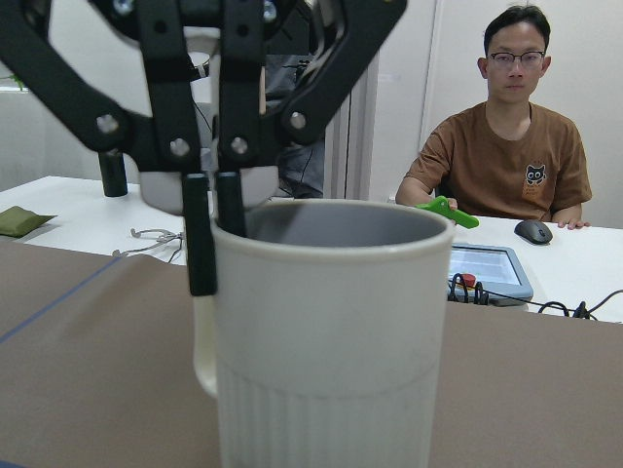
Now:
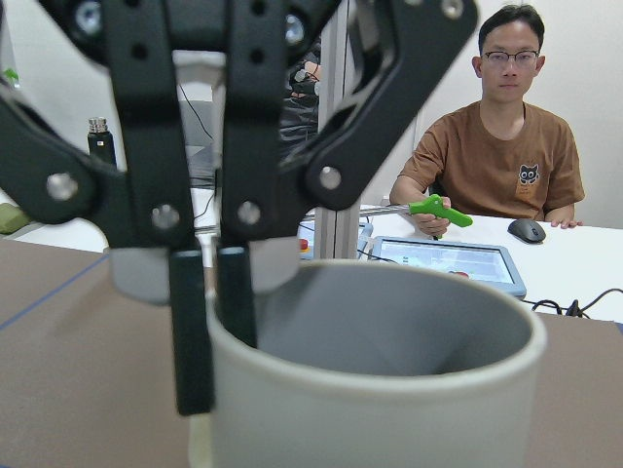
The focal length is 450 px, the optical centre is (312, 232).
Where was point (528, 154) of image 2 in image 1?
[534, 154]
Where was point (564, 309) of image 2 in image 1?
[571, 311]
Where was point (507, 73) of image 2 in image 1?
[513, 74]
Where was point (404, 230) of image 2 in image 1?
hidden
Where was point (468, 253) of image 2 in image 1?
[475, 254]
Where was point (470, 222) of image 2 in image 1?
[477, 223]
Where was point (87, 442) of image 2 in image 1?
[101, 443]
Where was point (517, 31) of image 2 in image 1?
[523, 32]
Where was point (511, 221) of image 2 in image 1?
[518, 222]
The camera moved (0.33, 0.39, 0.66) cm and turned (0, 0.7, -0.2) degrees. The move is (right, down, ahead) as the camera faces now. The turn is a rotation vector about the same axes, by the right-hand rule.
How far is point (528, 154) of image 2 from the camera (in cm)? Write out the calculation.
In image 1: (534, 154)
Lens distortion: small
With the camera's turn undone = (534, 154) rotated by (0, -0.7, 0.2) degrees = (527, 155)
Disparity in x = 527 - 528 = -1 px, too small to triangulate
Depth by eye ≈ 141.7 cm
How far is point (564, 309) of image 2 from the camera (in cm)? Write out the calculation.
In image 1: (571, 311)
Lens distortion: small
With the camera's turn undone = (571, 311) rotated by (0, -0.7, 0.2) degrees = (563, 311)
Disparity in y = 311 - 309 = 2 px, too small to triangulate
Depth by eye ≈ 73.9 cm
